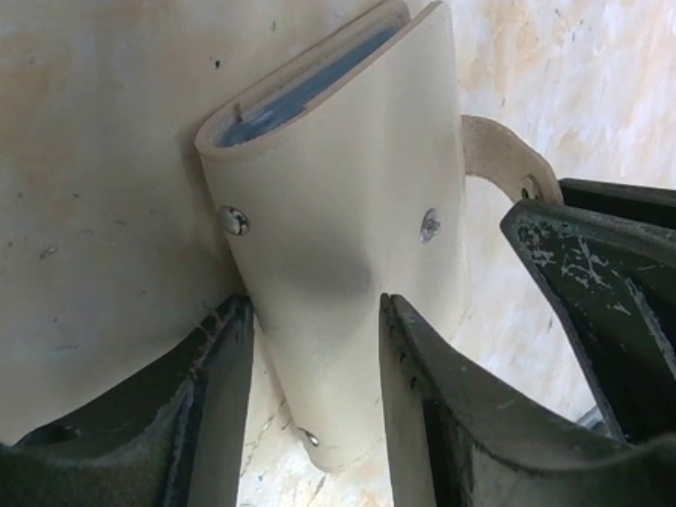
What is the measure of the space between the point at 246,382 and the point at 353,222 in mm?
41

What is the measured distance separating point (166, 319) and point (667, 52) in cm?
32.3

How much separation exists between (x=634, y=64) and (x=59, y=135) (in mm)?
287

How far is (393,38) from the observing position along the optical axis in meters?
0.14

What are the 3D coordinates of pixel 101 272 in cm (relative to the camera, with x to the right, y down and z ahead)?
(-4.4, 0.4, 12.1)

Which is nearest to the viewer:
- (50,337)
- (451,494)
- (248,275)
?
(451,494)

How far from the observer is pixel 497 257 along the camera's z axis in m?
0.26

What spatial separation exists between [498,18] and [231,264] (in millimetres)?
121

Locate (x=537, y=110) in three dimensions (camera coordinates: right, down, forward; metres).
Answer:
(0.074, -0.053, 0.244)

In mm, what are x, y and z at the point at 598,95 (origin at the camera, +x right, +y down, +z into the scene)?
(115, -70, 289)

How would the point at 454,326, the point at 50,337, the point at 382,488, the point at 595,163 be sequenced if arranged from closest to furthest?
the point at 50,337 → the point at 454,326 → the point at 382,488 → the point at 595,163

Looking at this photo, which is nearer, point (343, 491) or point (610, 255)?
point (610, 255)

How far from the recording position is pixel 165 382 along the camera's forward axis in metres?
0.09

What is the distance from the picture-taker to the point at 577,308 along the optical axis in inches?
6.25

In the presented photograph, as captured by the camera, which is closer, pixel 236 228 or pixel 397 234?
pixel 236 228

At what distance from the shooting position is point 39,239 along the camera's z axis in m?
0.11

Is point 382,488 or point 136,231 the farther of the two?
point 382,488

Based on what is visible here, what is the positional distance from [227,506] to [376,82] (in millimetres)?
87

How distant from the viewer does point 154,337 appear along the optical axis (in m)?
0.14

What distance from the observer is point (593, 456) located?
0.213ft

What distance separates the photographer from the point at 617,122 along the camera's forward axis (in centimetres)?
31.8

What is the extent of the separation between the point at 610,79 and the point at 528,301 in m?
0.11

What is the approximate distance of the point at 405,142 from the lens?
0.499ft
